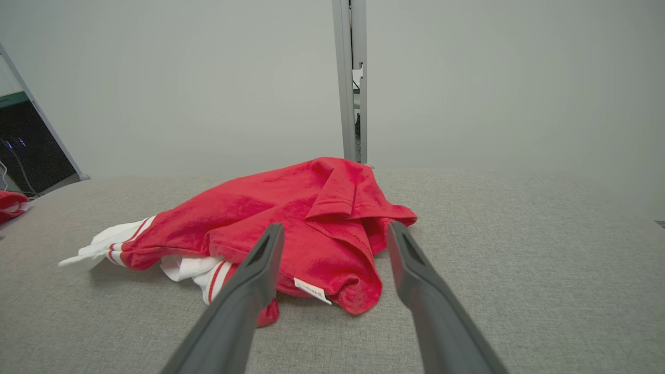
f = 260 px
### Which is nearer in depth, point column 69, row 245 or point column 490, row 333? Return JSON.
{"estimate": "point column 490, row 333"}

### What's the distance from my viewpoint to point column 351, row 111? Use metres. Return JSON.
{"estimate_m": 0.67}

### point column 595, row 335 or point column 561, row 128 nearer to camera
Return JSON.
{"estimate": "point column 595, row 335"}

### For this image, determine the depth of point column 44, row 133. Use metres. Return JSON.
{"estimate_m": 1.35}

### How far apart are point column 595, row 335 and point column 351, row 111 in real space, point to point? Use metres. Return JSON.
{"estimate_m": 0.62}

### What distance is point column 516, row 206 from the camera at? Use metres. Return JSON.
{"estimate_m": 0.32}

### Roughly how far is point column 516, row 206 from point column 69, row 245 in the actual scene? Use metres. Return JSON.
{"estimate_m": 0.58}

